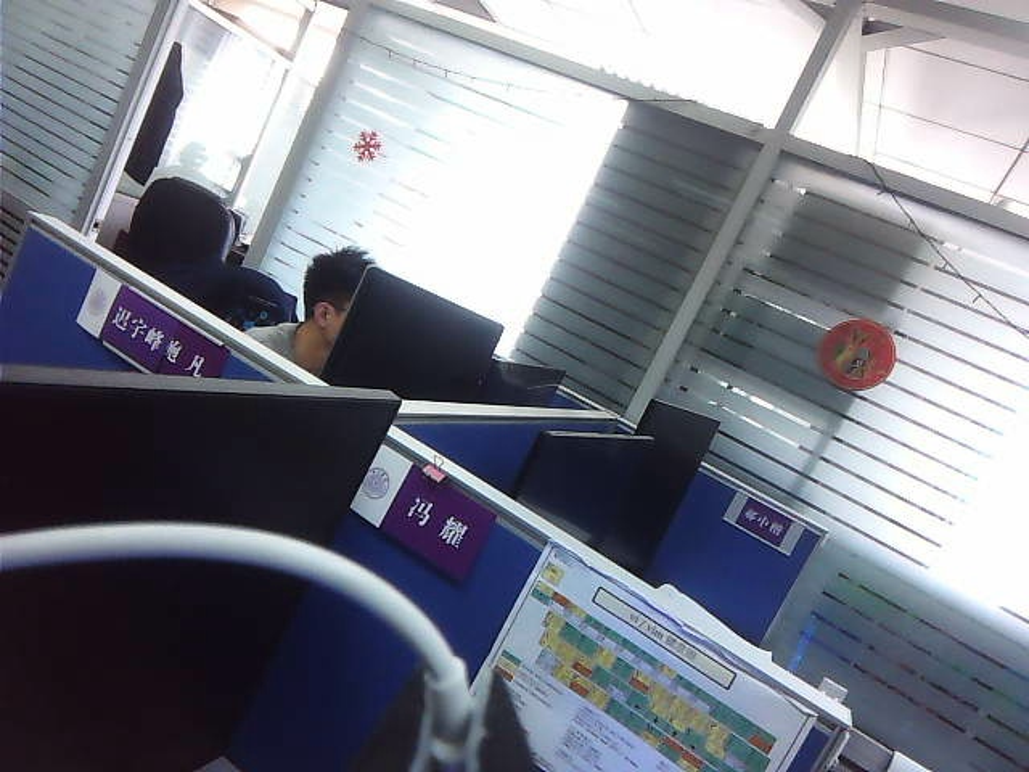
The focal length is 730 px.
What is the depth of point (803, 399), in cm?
180.8
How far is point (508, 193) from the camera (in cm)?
212.2
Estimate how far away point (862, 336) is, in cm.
175.0
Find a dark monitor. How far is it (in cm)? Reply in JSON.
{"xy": [409, 341], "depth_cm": 130.6}
